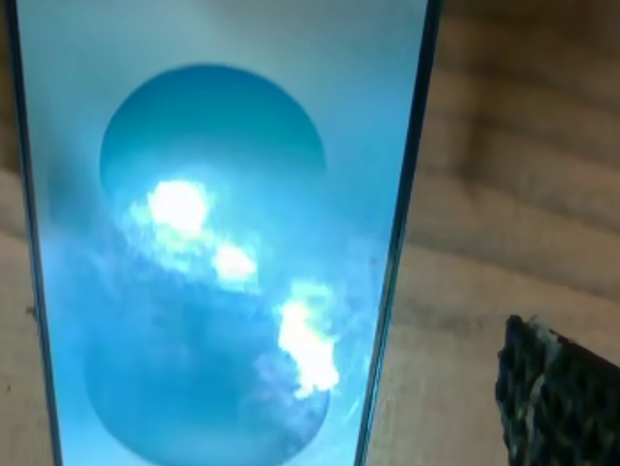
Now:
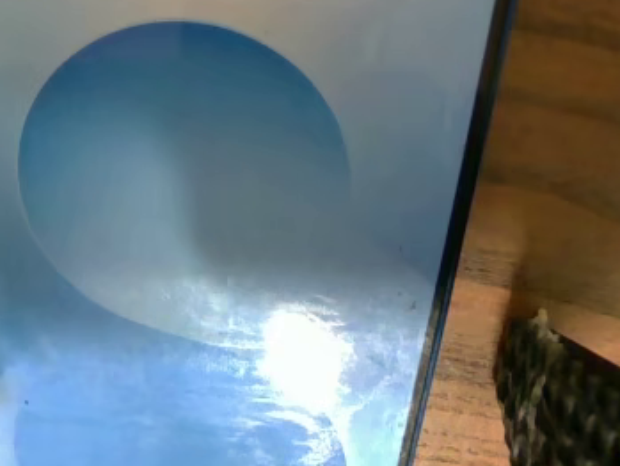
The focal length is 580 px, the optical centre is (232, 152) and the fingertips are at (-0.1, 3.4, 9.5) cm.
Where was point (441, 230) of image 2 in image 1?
[394, 209]
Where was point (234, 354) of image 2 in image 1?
[247, 300]
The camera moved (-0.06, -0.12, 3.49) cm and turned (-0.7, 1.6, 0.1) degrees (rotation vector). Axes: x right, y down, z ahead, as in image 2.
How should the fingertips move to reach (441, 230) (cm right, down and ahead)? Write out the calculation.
Match in image 1: (394, 209)
Lens distortion: small
Corrected for the turn = (394, 209) rotated by (0.7, -1.6, -0.1) degrees = (377, 201)
Shift in x = 377 - 441 = -64 px
Pixels from centre = 377 - 232 = 145 px
Depth = (focal length × move right - pixels from centre × move ahead) / shift = (580 × (-0.06) - 145 × 3.49) / (-64) = (-34.8 - 506.05) / (-64) = -540.85 / (-64) = 8.5 cm
Right of the camera = (x - centre x) × depth / focal length = (441 - 232) × 8.5 / 580 = 3.1 cm
Down from the camera = (y - centre y) × depth / focal length = (230 - 152) × 8.5 / 580 = 1.1 cm
Offset = (right, down, depth) - fingertips = (3.1, 1.1, 8.5) - (-0.1, 3.4, 9.5) = (3.2, -2.3, -1.0) cm
If I closed now, would that point be between the fingertips? no
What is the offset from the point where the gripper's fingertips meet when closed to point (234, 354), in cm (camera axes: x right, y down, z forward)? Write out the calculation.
Match in image 1: (247, 300)
Lens distortion: small
Corrected for the turn = (247, 300) rotated by (0.7, -1.6, -0.1) degrees = (231, 292)
Shift in y = 292 - 354 = -62 px
Pixels from centre = 292 - 152 = 140 px
Depth = (focal length × move down - pixels from centre × move ahead) / shift = (580 × (-0.12) - 140 × 3.49) / (-62) = (-69.6 - 488.6) / (-62) = -558.2 / (-62) = 9.0 cm
Right of the camera = (x - centre x) × depth / focal length = (234 - 232) × 9.0 / 580 = 0.0 cm
Down from the camera = (y - centre y) × depth / focal length = (354 - 152) × 9.0 / 580 = 3.1 cm
Offset = (right, down, depth) - fingertips = (0.0, 3.1, 9.0) - (-0.1, 3.4, 9.5) = (0.1, -0.3, -0.5) cm
If I closed now, would that point be between the fingertips? yes
